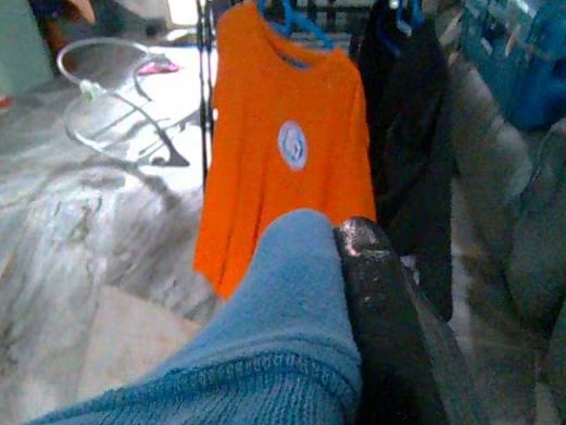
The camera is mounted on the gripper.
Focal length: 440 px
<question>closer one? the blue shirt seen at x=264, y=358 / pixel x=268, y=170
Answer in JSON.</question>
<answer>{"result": "blue shirt seen at x=264, y=358"}</answer>
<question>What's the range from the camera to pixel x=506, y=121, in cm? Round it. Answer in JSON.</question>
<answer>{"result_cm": 100}</answer>
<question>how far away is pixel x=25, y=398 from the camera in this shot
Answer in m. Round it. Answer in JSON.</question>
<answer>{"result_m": 0.95}</answer>
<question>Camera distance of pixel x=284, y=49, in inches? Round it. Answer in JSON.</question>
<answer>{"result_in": 25}</answer>
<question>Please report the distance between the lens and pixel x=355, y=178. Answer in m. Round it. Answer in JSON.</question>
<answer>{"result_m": 0.65}</answer>
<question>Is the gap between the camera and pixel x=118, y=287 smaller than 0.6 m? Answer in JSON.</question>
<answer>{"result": false}</answer>
